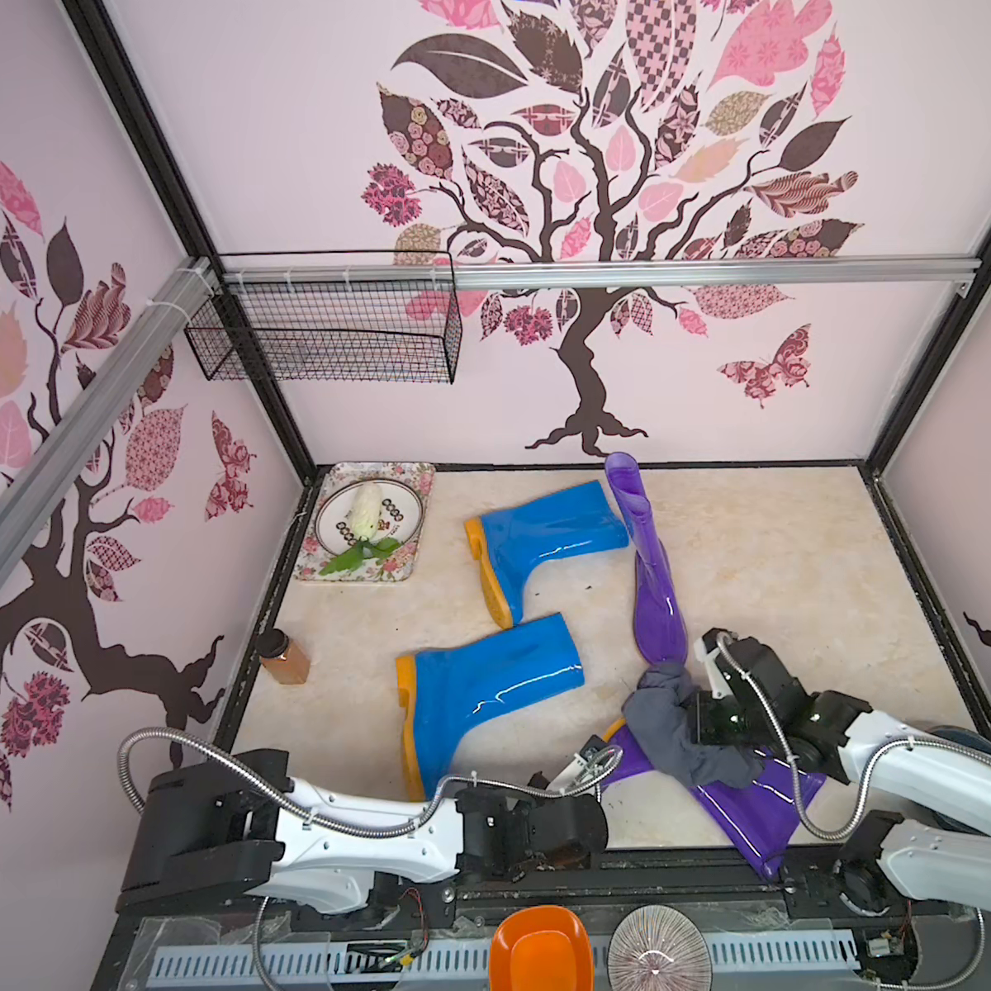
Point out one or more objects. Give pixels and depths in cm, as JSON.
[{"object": "floral tray", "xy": [317, 557], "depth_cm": 108.6}, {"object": "white flower with leaves", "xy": [366, 503], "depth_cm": 110.8}, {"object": "brown bottle black cap", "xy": [286, 661], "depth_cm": 87.6}, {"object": "patterned plate", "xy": [400, 513], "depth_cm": 114.3}]
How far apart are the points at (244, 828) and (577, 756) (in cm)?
35.7
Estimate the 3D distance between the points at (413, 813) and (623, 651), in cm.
49.7
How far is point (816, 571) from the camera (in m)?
1.07
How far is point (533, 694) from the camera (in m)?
0.89
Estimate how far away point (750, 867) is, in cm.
76.2
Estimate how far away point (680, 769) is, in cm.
77.2
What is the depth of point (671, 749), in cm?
76.3
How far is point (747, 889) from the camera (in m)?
0.76
